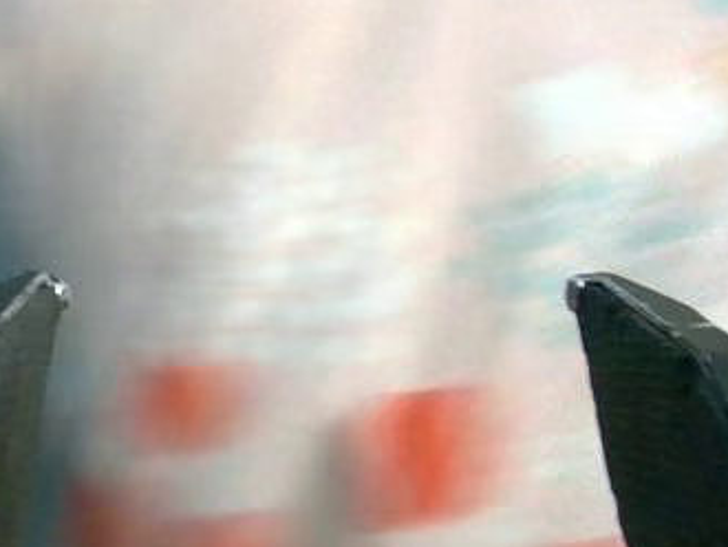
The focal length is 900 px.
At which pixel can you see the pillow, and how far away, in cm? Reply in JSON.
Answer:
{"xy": [433, 212], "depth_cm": 22.0}

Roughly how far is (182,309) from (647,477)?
0.439ft

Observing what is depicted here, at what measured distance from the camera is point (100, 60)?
0.26 meters

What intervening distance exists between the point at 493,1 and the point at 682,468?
20.6cm

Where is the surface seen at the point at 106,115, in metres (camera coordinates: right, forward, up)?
(-0.074, 0.249, 0.045)

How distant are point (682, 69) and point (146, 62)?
0.494 ft

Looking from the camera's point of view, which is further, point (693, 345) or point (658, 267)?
point (658, 267)

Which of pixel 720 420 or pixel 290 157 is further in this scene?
pixel 290 157

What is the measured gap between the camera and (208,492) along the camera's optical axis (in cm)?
19.1

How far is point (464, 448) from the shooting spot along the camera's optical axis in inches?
7.52

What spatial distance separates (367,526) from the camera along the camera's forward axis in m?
0.18

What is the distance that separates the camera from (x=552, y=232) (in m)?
0.22

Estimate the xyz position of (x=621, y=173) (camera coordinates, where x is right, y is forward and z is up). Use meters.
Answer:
(0.062, 0.226, 0.025)

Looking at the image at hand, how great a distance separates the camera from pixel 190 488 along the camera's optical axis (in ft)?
0.63

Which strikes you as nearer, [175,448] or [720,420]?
[720,420]

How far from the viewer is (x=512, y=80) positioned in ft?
0.81

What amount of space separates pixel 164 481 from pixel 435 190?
9.3 centimetres

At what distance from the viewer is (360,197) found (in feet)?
0.73
